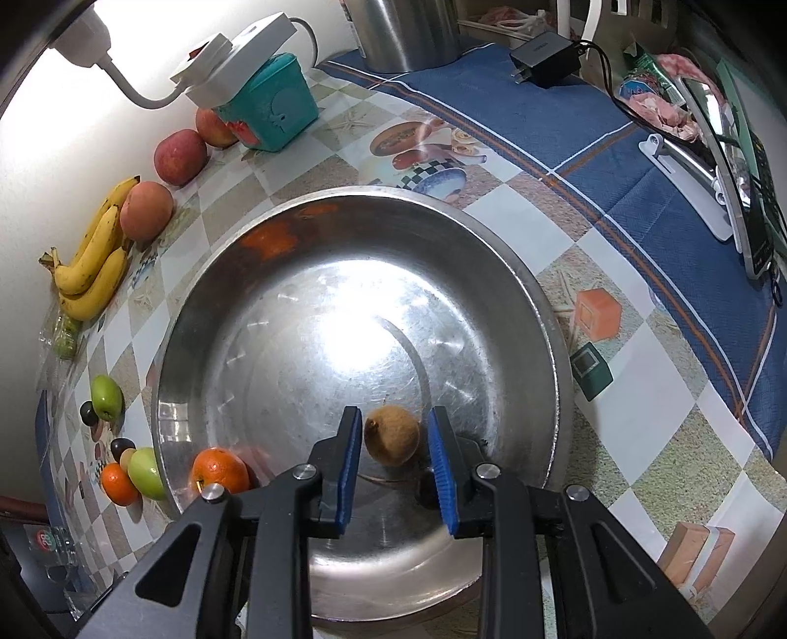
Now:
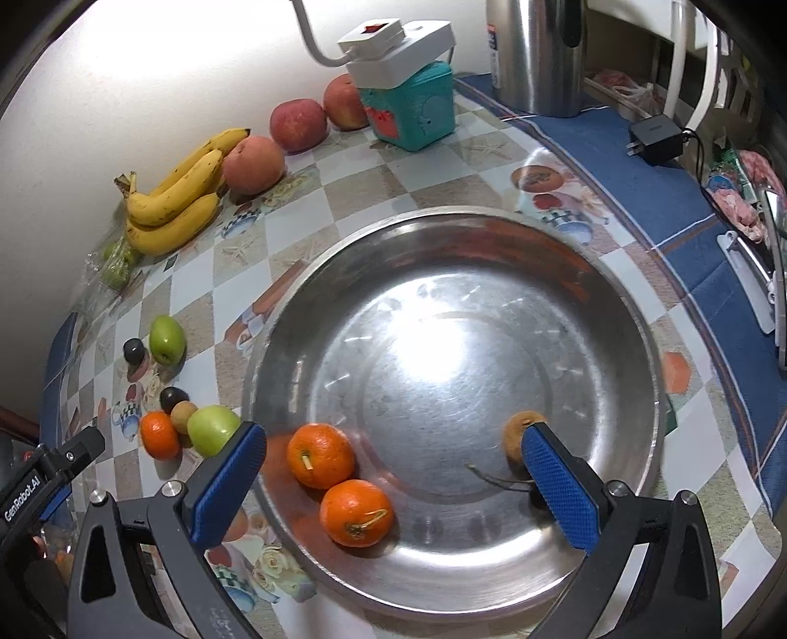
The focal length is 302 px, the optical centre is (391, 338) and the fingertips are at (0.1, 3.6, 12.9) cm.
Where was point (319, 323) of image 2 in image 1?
[202, 351]
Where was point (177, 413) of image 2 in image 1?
[123, 461]
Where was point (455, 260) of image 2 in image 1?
[309, 253]
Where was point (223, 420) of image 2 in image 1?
[150, 460]
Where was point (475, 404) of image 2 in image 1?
[346, 402]
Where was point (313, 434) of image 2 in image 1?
[205, 459]
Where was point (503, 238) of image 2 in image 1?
[346, 216]
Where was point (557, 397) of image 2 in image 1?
[434, 377]
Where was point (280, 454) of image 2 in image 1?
[192, 483]
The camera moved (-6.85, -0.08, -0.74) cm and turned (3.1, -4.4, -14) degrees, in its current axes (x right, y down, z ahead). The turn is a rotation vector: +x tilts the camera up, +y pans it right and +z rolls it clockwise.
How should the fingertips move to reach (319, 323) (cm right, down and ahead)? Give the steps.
Same point in image 1: (202, 351)
Lens distortion: too large to triangulate
Depth by eye: about 19.2 cm
Right of the camera = (x - centre x) * depth / focal length = (319 - 391) * 19.2 / 302 = -4.6 cm
Down from the camera = (y - centre y) * depth / focal length = (323 - 338) * 19.2 / 302 = -1.0 cm
Offset = (right, down, depth) - fingertips = (-4.6, -1.0, 19.2) - (0.1, 3.6, 12.9) = (-4.7, -4.6, 6.3) cm
Between the fingers? no
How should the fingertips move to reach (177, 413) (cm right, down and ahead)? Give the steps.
Same point in image 1: (123, 461)
Lens distortion: too large to triangulate
Depth by eye: about 18.1 cm
Right of the camera: about -16.2 cm
Down from the camera: about 5.7 cm
Offset = (right, down, depth) - fingertips = (-16.2, 5.7, 18.1) - (0.1, 3.6, 12.9) = (-16.3, 2.1, 5.2) cm
Between the fingers? no
